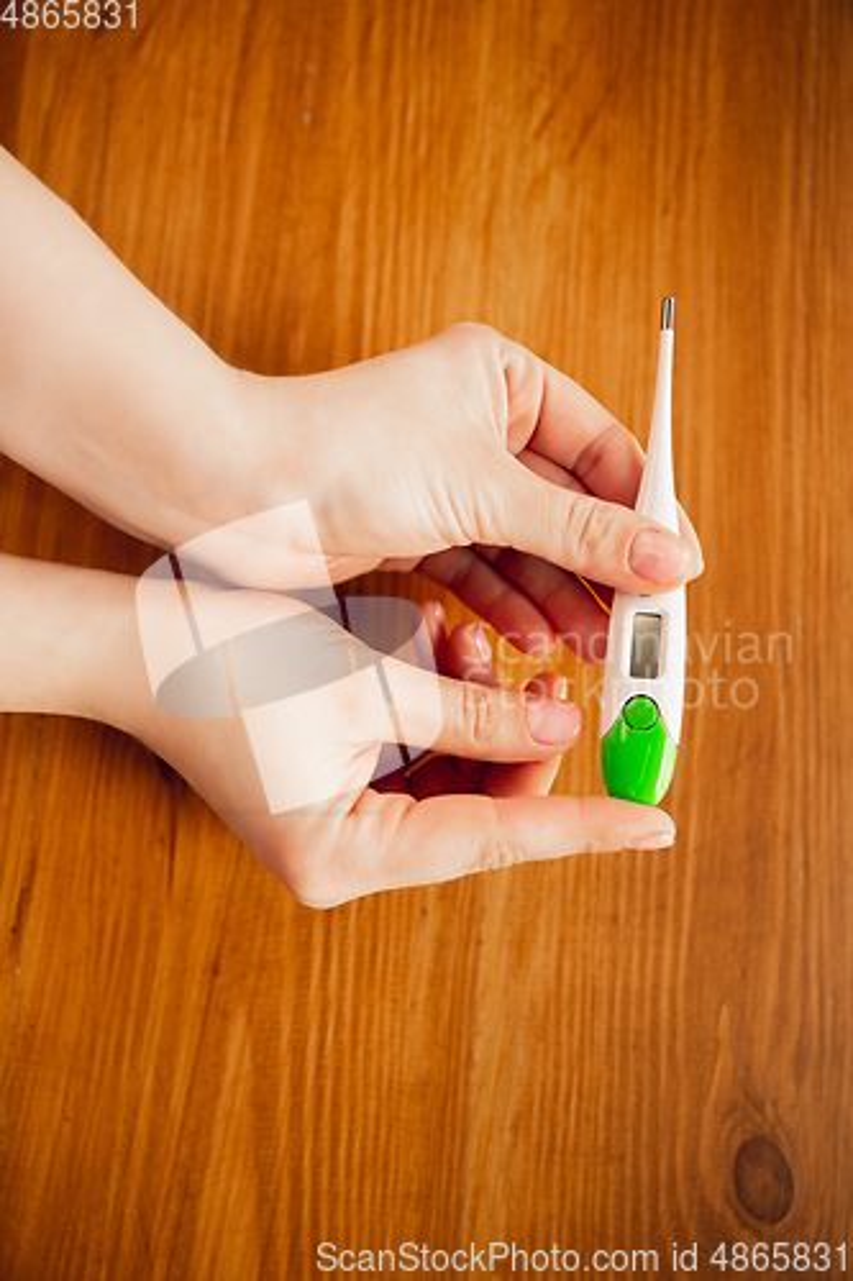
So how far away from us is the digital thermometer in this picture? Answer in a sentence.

The depth of the digital thermometer is 10.2 inches.

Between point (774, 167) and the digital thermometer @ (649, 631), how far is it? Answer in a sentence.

Between the digital thermometer @ (649, 631) and point (774, 167), the distance is 6.4 inches.

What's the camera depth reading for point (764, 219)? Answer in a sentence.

From the lens, point (764, 219) is about 12.4 inches away.

